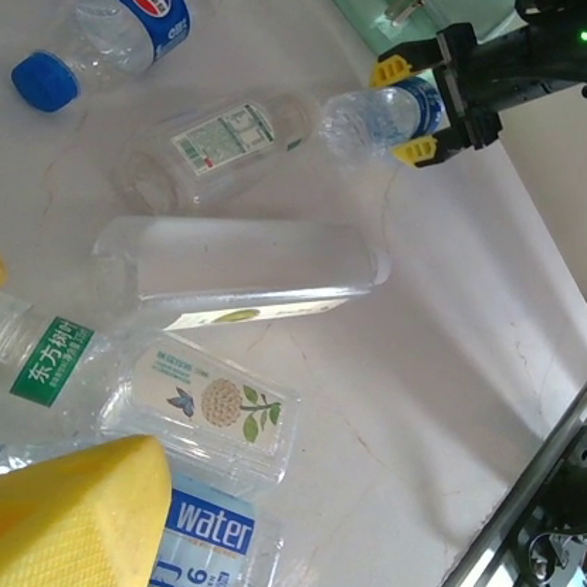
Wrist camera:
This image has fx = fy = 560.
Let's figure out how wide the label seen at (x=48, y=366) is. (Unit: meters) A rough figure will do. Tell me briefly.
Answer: My estimate is 0.02 m.
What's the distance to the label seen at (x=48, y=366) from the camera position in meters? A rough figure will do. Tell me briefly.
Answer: 0.25 m from the camera.
